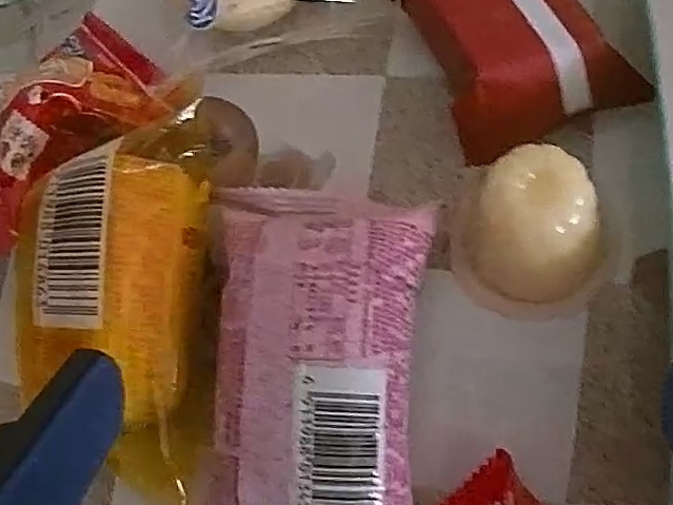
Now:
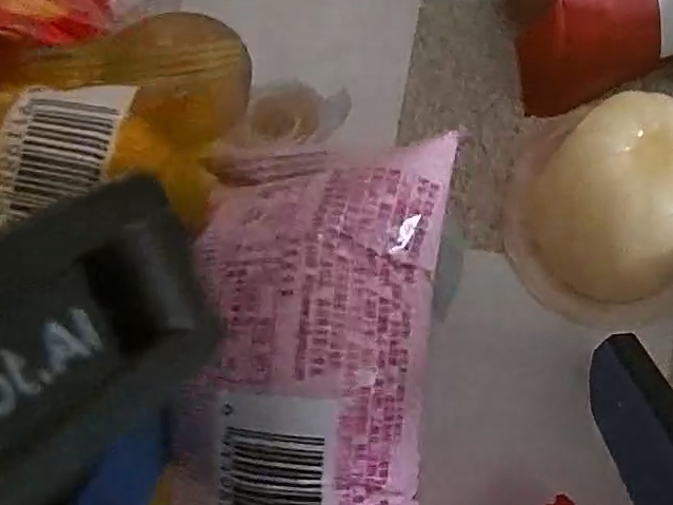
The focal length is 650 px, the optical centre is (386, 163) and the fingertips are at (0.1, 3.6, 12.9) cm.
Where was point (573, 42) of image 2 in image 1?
[492, 110]
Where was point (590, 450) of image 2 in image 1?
[521, 417]
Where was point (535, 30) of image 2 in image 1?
[465, 101]
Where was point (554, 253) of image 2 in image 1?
[487, 268]
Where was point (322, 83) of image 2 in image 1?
[312, 148]
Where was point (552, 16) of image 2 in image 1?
[475, 91]
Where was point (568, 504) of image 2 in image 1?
[505, 456]
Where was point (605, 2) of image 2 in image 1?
[514, 78]
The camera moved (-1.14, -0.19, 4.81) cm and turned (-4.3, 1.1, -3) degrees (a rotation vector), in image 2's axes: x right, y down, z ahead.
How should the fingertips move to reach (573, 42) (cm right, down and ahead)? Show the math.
Same point in image 1: (492, 110)
Lens distortion: small
With the camera's turn undone = (492, 110) rotated by (4.3, -1.1, 3) degrees = (484, 66)
Shift in x = 484 − 573 = -89 px
Pixels from centre = 484 − 386 = 98 px
Depth = (focal length × move right − pixels from centre × move ahead) / shift = (650 × (-1.14) − 98 × 4.81) / (-89) = (-741 − 471.38) / (-89) = -1212.38 / (-89) = 13.6 cm
Right of the camera ≈ 4.1 cm
Down from the camera ≈ -2.6 cm
Offset = (right, down, depth) − fingertips = (4.1, -2.6, 13.6) − (0.1, 3.6, 12.9) = (4.0, -6.2, 0.7) cm
If I closed now, would that point be between the fingertips? no
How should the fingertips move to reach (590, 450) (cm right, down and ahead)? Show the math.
Same point in image 1: (521, 417)
Lens distortion: too large to triangulate
Estimated depth ≈ 12.0 cm
Right of the camera ≈ 4.2 cm
Down from the camera ≈ 5.9 cm
Offset = (right, down, depth) − fingertips = (4.2, 5.9, 12.0) − (0.1, 3.6, 12.9) = (4.1, 2.3, -0.9) cm
If I closed now, would that point be between the fingertips? no
